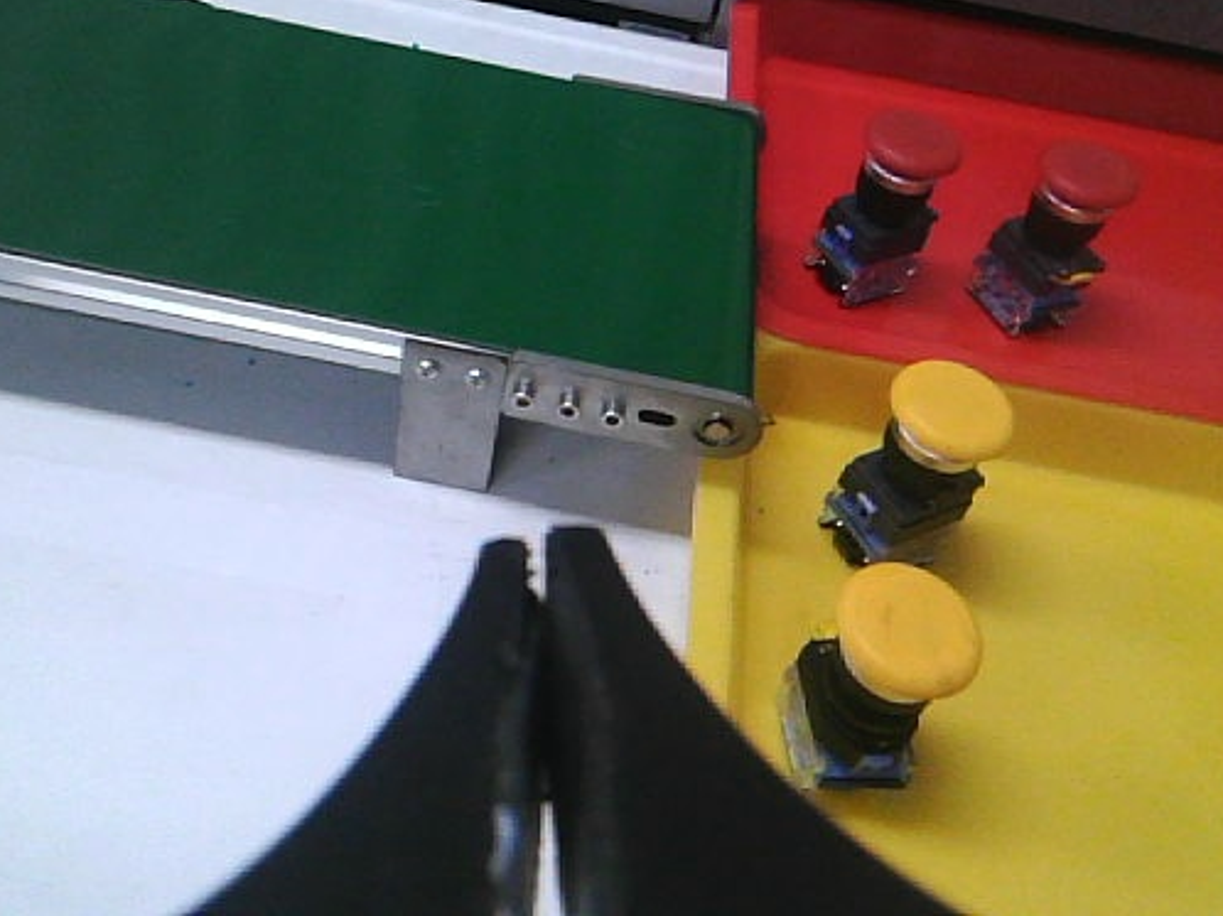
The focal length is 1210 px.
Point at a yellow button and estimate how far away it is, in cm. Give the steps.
Location: (909, 632)
Edge pixels: (838, 632), (978, 632)
Apparent size = 978 - 838 = 140 px
Real size ≈ 3.6 cm
Distance from the camera = focal length · real size / apparent size = 1210 · 3.6 / 140 = 31.1 cm
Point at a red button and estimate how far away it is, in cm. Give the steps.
Location: (914, 143)
Edge pixels: (868, 146), (961, 146)
Apparent size = 961 - 868 = 93 px
Real size ≈ 3.6 cm
Distance from the camera = focal length · real size / apparent size = 1210 · 3.6 / 93 = 46.8 cm
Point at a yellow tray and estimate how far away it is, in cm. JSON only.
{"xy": [1125, 762], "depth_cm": 37.4}
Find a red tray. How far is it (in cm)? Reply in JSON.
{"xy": [1204, 320], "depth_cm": 52.6}
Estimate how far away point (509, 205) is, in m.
0.420
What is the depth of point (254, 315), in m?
0.374
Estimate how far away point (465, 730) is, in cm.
7.9
